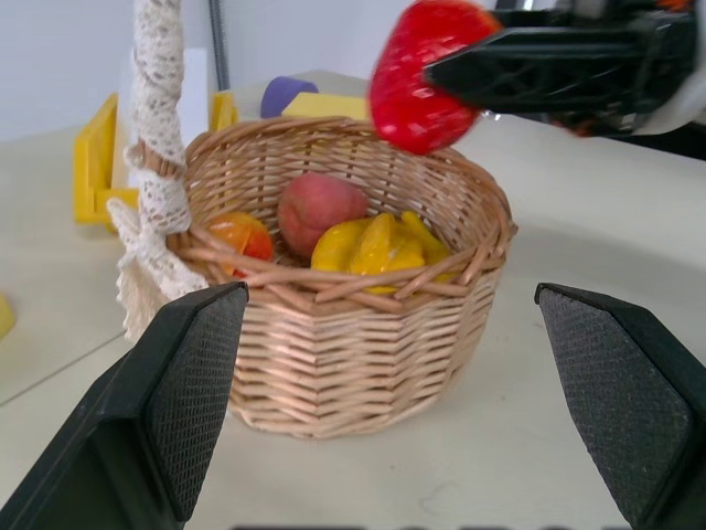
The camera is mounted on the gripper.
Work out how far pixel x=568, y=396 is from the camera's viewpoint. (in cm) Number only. 9.2
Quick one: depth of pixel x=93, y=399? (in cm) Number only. 6.2
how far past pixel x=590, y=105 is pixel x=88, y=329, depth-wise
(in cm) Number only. 12.3
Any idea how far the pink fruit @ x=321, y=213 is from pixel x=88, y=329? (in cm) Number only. 17.2
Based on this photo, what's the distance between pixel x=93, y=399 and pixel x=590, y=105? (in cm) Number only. 17.7
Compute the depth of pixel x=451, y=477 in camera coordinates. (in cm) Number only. 21.0
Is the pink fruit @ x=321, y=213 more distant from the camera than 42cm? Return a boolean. False
